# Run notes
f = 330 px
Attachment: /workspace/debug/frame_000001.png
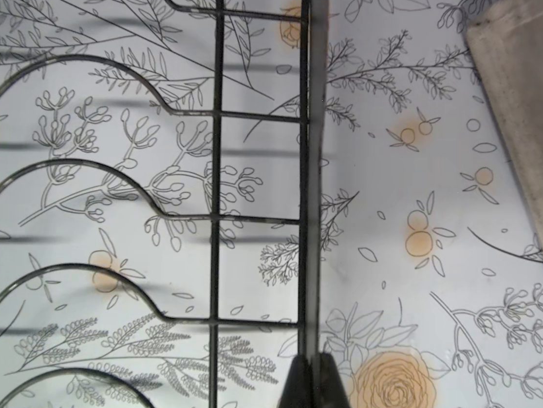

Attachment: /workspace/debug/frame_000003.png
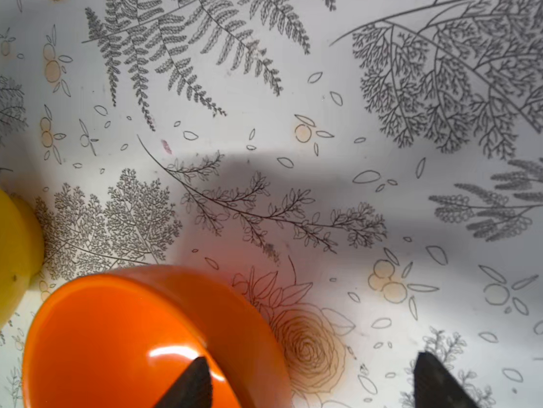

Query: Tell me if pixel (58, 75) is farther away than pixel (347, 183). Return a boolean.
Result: true
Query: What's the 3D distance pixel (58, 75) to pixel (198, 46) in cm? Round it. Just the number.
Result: 10
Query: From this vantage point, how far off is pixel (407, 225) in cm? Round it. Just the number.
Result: 12
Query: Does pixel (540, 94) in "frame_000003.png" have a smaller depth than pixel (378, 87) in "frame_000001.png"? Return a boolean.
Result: true
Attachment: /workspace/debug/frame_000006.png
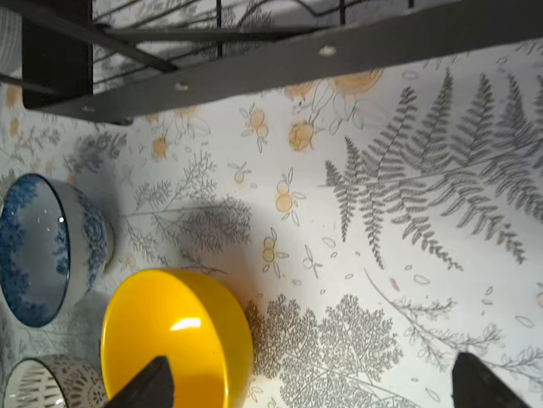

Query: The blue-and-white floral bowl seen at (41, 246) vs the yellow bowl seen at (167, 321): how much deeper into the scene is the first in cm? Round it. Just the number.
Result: 8
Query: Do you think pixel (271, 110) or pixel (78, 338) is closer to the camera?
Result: pixel (271, 110)
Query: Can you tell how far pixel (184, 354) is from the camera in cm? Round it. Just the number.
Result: 27
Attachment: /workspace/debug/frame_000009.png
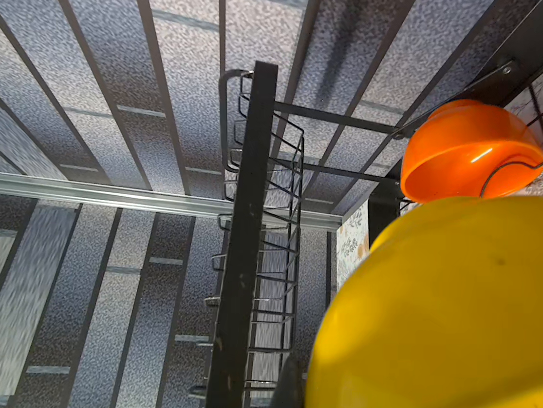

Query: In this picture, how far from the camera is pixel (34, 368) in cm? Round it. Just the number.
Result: 71
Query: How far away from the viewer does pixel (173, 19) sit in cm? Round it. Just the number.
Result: 38
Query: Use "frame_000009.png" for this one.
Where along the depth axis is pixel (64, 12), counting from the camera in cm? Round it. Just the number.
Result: 39
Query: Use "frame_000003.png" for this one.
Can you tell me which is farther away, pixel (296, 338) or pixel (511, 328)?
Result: pixel (296, 338)
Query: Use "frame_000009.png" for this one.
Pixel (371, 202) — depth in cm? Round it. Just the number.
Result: 46
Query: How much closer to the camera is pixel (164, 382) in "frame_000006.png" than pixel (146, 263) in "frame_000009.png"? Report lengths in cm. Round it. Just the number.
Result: 71
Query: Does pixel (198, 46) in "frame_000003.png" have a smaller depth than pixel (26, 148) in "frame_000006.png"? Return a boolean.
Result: true
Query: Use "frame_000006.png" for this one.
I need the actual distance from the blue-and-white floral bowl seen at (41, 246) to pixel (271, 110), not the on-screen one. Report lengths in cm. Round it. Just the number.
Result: 26
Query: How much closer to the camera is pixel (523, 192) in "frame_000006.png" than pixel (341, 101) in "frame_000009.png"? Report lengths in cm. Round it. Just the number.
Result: 31
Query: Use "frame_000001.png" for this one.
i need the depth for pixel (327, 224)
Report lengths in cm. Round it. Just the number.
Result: 15
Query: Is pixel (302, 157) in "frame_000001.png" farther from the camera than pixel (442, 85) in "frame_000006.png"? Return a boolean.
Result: false
